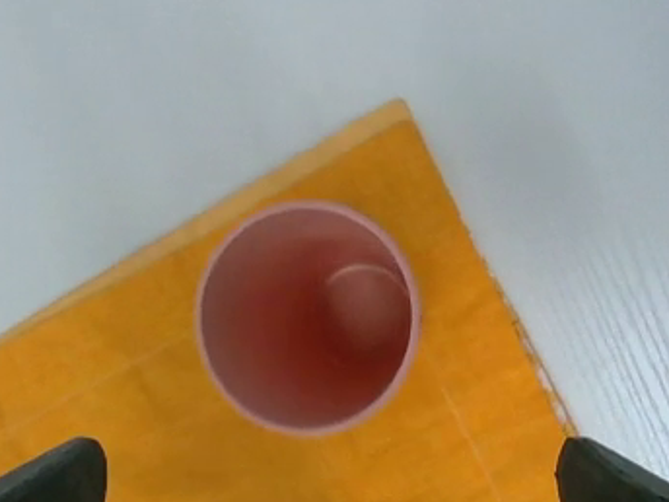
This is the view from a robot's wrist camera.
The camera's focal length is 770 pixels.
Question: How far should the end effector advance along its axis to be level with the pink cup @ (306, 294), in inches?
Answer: 7.6 inches

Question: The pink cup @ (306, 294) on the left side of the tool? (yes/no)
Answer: Yes

